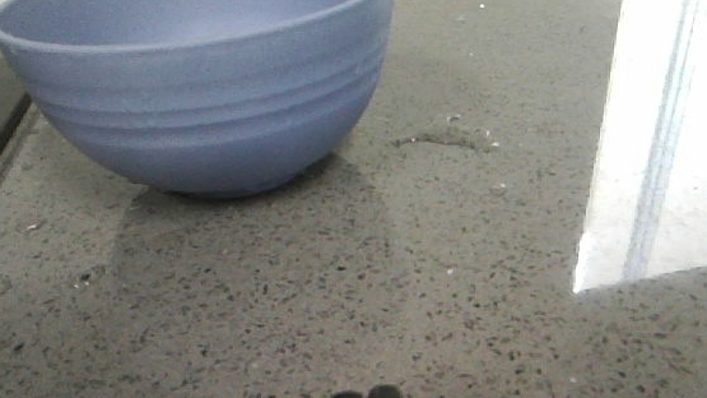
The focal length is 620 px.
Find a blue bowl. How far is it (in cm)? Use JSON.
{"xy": [201, 77], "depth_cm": 18.6}
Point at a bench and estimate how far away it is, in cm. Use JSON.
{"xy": [531, 396], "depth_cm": 16.2}
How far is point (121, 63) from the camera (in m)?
0.181
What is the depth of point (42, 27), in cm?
25.0
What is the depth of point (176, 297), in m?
0.205
